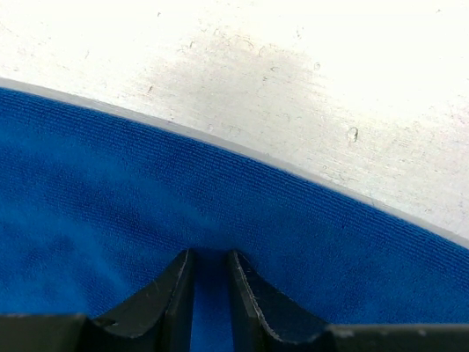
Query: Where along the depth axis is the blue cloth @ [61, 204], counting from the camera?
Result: about 6.2 inches
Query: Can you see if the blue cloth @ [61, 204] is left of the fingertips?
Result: yes
